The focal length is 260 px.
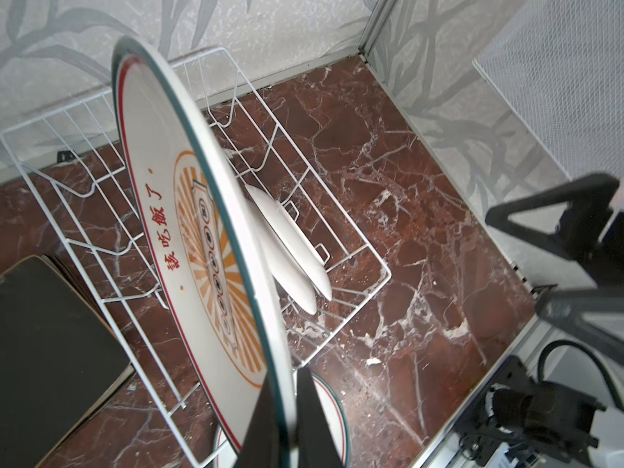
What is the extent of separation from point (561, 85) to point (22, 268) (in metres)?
0.884

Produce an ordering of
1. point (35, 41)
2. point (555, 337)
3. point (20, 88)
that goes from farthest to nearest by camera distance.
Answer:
point (555, 337)
point (20, 88)
point (35, 41)

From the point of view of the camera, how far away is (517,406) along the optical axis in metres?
0.462

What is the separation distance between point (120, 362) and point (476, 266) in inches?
26.63

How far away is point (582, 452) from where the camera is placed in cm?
37.8

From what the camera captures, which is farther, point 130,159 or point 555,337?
point 555,337

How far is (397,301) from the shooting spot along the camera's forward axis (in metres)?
0.527

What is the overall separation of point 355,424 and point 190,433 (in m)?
0.256

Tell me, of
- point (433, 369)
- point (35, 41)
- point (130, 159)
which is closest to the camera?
point (130, 159)

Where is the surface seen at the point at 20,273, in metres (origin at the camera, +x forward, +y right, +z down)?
(0.318, -0.390, 0.049)

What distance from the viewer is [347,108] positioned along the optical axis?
632 millimetres

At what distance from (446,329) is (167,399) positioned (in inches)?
19.98

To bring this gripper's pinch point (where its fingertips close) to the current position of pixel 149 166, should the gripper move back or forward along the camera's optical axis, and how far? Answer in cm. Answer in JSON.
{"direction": "forward", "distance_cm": 6.1}

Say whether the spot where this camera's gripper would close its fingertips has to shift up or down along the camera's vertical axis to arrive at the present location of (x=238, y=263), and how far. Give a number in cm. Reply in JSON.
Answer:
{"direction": "up", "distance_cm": 4.4}

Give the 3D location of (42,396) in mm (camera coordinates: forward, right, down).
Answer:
(295, -331, 186)

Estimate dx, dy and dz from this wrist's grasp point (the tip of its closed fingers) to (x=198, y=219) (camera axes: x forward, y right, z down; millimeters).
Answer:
(44, -53, -58)

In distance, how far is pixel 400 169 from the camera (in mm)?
624

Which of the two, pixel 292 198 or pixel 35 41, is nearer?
pixel 35 41

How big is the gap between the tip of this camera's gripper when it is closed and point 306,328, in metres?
0.378

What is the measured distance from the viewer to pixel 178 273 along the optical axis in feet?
0.634

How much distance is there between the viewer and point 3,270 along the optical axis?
0.346 metres

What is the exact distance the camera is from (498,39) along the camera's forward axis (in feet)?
1.484

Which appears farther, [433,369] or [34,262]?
[433,369]

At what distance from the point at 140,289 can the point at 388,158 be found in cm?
55.8

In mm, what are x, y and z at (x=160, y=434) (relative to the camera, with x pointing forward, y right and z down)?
(354, -214, 265)

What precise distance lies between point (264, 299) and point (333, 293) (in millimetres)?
444

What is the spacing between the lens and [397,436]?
0.454m
